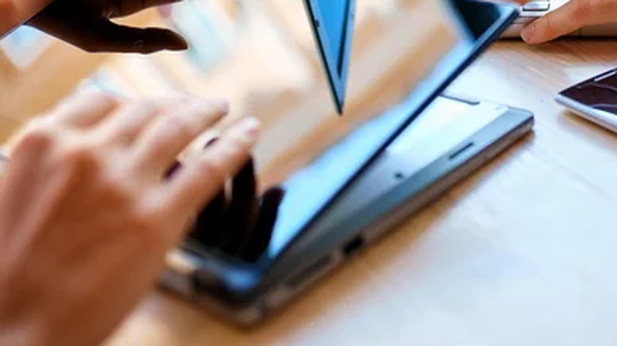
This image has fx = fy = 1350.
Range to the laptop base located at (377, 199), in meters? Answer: 0.554
